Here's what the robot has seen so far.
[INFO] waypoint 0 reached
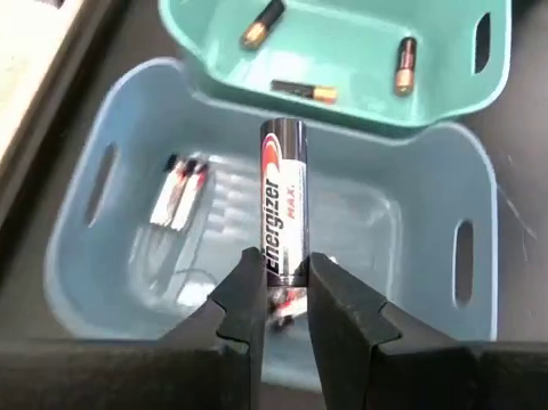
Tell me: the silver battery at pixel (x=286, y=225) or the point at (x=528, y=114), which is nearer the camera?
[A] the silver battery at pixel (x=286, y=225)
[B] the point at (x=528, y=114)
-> [A] the silver battery at pixel (x=286, y=225)
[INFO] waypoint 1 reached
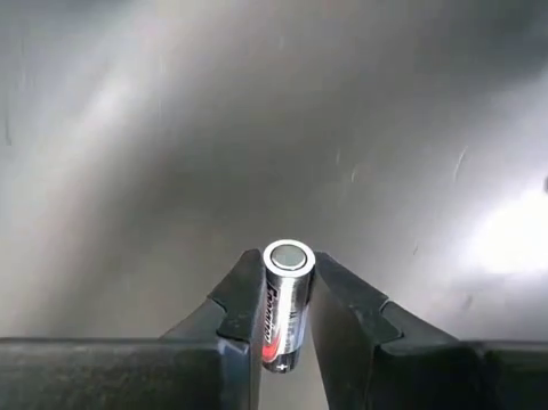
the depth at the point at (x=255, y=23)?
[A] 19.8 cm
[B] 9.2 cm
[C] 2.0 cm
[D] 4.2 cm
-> [A] 19.8 cm
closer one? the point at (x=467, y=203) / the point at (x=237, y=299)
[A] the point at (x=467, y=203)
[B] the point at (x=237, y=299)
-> [B] the point at (x=237, y=299)
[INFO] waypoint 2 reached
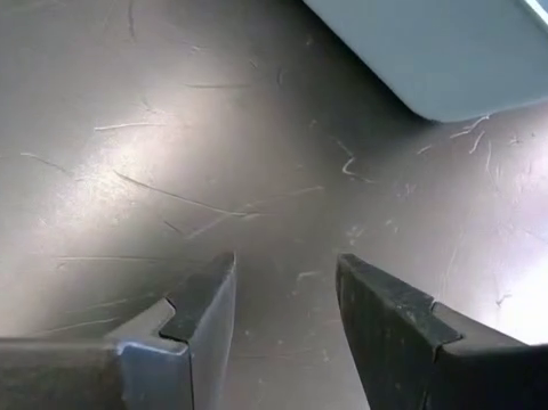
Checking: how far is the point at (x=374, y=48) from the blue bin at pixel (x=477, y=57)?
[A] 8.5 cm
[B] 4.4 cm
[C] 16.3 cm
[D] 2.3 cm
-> [B] 4.4 cm
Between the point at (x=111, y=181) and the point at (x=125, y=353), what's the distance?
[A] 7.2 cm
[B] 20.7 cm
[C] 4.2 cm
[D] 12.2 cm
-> [D] 12.2 cm
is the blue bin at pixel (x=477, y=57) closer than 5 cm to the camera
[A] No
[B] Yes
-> [A] No
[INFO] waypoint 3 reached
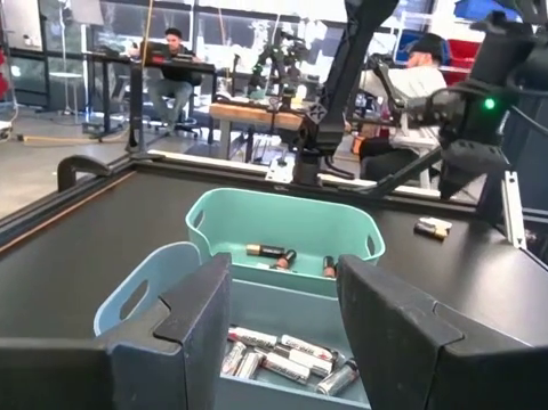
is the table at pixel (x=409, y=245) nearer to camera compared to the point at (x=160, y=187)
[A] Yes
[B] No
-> [A] Yes
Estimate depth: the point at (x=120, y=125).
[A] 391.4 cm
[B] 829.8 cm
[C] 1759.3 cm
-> [A] 391.4 cm
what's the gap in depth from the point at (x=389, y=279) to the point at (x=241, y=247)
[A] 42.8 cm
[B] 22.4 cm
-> [A] 42.8 cm
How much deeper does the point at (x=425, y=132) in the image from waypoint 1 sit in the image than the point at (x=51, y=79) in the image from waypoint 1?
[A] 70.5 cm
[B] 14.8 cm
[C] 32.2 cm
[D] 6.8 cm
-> [D] 6.8 cm
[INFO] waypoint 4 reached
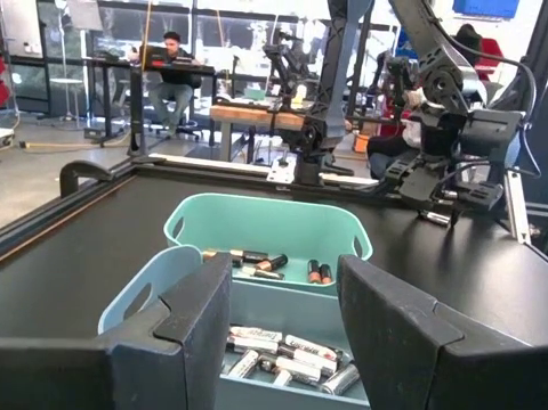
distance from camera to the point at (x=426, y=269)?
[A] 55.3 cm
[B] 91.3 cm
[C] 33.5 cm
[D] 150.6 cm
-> [A] 55.3 cm
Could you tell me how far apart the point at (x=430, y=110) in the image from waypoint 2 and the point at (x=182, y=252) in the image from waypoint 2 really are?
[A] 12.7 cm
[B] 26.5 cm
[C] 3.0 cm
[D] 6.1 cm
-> [A] 12.7 cm
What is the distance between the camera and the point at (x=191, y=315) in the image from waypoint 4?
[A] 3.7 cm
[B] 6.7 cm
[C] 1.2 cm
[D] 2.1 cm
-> [B] 6.7 cm
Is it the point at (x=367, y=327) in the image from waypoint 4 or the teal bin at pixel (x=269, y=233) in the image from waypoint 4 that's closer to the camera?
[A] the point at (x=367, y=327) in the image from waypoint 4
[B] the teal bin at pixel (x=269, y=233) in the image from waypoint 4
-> [A] the point at (x=367, y=327) in the image from waypoint 4
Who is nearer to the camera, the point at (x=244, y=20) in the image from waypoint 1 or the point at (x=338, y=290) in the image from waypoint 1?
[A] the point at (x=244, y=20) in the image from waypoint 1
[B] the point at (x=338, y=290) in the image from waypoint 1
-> [B] the point at (x=338, y=290) in the image from waypoint 1
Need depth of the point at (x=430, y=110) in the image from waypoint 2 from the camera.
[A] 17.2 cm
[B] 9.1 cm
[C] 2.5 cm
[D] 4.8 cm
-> [A] 17.2 cm
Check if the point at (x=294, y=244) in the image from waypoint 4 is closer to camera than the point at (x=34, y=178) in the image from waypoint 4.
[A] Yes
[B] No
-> [A] Yes
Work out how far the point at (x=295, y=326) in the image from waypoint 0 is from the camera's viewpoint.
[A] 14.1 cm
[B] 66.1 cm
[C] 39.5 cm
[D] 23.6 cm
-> [D] 23.6 cm
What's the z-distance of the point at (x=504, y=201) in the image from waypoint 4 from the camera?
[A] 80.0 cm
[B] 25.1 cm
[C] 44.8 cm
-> [A] 80.0 cm
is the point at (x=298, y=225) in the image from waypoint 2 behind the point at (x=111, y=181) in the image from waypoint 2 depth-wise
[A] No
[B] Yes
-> [B] Yes
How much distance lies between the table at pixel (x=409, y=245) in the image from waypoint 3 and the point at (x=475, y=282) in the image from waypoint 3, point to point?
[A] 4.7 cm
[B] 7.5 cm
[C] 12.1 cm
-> [C] 12.1 cm
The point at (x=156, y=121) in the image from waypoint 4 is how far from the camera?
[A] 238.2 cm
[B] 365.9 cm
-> [B] 365.9 cm
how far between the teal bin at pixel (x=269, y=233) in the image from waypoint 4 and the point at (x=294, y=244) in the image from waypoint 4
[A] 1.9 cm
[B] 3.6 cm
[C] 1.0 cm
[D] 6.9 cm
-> [B] 3.6 cm
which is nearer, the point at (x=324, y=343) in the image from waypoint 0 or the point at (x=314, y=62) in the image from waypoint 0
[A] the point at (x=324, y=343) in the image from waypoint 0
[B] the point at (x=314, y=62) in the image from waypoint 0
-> [A] the point at (x=324, y=343) in the image from waypoint 0
